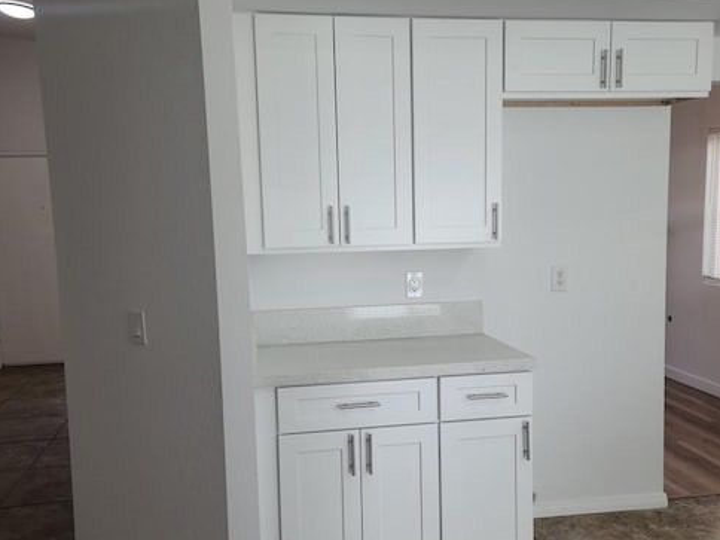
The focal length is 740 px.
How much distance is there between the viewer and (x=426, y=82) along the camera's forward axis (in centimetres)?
284

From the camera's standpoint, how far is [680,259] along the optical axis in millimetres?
5819

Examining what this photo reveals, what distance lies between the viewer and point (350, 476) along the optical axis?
8.67ft

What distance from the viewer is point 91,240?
2.67m

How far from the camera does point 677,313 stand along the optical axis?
5.87m

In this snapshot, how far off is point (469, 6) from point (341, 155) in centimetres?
72

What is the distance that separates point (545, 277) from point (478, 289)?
319mm

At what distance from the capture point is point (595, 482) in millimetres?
3430

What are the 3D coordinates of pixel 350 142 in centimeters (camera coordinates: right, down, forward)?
(-4, -49, 282)

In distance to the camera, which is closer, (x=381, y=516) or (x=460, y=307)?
(x=381, y=516)

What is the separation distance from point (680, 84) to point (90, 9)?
230 centimetres

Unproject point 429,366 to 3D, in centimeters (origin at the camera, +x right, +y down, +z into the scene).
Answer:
(25, 35, 267)

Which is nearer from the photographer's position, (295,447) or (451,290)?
(295,447)

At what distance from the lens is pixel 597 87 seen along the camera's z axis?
9.79 ft

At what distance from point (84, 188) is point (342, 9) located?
114 cm

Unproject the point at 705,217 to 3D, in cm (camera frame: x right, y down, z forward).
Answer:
(259, -39, 546)

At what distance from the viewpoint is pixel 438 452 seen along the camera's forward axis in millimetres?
2694

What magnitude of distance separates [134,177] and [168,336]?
553mm

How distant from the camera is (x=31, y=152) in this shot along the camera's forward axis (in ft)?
22.5

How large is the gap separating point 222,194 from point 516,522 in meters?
1.64
